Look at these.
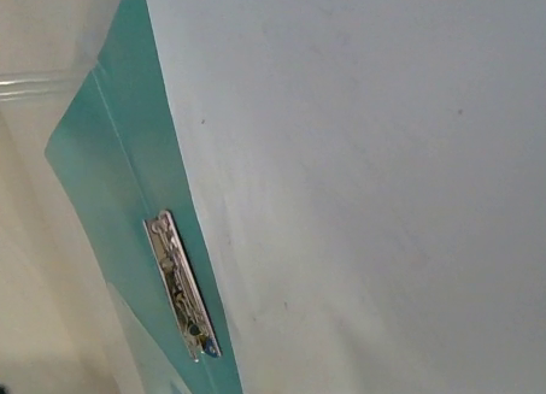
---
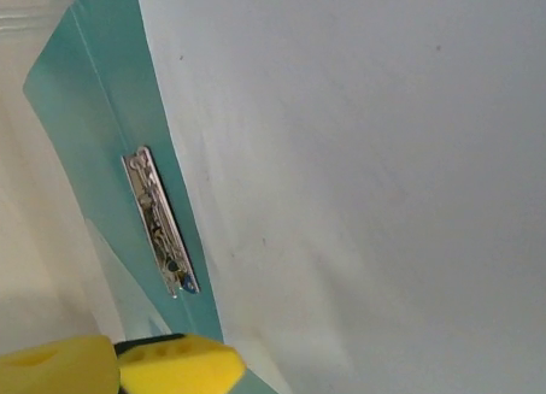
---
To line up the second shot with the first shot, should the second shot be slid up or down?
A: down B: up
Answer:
A
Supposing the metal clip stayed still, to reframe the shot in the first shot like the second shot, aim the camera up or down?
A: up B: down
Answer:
B
